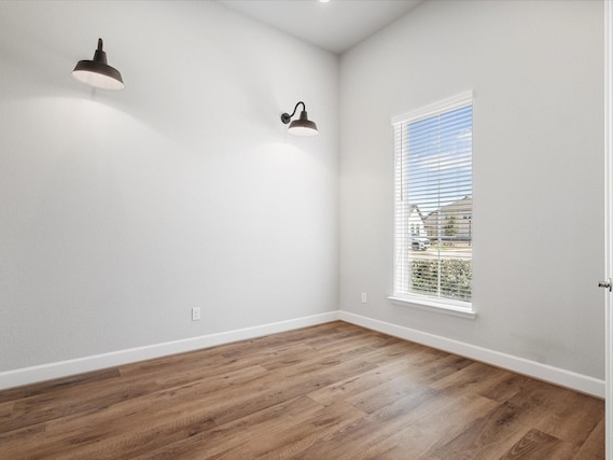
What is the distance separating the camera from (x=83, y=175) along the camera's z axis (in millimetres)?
2461

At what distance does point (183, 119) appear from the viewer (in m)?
2.95

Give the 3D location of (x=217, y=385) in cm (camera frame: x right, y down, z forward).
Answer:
(-63, 110, 231)

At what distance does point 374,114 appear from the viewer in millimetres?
3718

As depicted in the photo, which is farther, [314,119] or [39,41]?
[314,119]

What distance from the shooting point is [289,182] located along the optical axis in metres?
3.66

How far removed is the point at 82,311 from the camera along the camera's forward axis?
2.45 meters

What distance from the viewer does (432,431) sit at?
5.92ft

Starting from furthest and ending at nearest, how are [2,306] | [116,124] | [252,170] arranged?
[252,170]
[116,124]
[2,306]

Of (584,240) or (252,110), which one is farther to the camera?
(252,110)

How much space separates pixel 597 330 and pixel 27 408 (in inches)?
143

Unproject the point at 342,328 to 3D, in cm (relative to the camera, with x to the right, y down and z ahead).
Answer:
(40, 112, 377)

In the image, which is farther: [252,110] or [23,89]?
[252,110]

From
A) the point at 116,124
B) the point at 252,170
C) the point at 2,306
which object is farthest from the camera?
the point at 252,170

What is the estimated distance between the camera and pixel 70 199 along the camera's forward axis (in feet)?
7.91

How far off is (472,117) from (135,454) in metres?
3.30

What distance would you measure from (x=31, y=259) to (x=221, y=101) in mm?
2043

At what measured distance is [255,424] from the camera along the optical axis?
183 cm

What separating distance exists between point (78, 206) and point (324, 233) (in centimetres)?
251

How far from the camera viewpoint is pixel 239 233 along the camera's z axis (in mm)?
3283

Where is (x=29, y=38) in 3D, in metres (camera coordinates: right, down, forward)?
(-1.96, -1.36, 2.27)

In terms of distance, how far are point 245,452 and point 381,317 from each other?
231 cm

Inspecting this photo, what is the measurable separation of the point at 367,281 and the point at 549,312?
1.72 metres
